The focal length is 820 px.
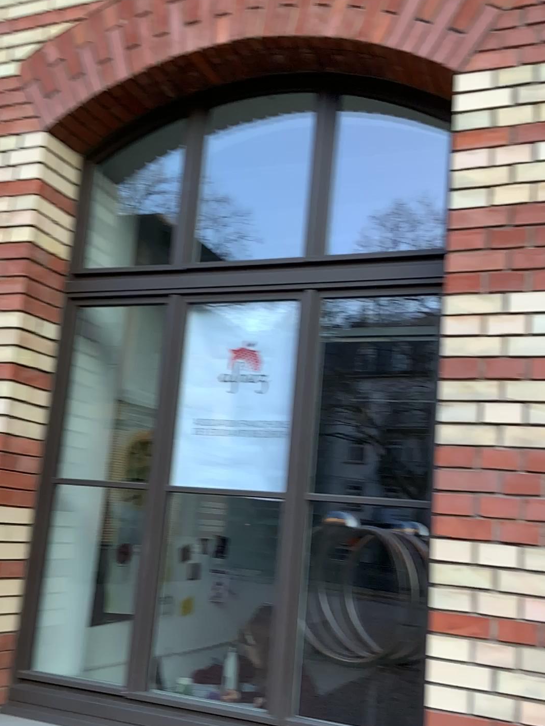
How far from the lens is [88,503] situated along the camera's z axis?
391 centimetres

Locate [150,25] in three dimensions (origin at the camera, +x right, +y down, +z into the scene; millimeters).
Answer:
(-494, -1361, 3339)

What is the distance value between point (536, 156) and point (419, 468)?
3.47 ft

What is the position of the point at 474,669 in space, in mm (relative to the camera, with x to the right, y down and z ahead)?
(587, 893, 2361)

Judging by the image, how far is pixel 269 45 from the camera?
10.2 feet

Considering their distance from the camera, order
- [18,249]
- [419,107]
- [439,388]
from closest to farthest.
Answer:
1. [439,388]
2. [419,107]
3. [18,249]

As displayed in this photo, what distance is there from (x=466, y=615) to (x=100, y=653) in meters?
2.22

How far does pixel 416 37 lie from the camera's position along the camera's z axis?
289 cm

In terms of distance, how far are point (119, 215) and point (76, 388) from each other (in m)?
1.25

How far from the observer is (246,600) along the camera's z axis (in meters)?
4.29

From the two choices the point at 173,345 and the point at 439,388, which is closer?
the point at 439,388

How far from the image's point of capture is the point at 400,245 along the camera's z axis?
4.50m

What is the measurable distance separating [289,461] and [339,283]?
0.68 m

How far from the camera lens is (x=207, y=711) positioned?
2.86 m

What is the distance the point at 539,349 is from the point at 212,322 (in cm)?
134

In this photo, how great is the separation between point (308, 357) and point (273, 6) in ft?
4.40

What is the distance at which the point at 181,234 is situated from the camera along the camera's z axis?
3955 mm

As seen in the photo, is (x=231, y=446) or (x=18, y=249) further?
(x=18, y=249)

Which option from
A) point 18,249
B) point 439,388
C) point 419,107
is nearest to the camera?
point 439,388

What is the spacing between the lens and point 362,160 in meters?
4.44

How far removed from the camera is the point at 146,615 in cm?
304

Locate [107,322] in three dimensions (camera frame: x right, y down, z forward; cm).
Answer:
(-85, -21, 423)
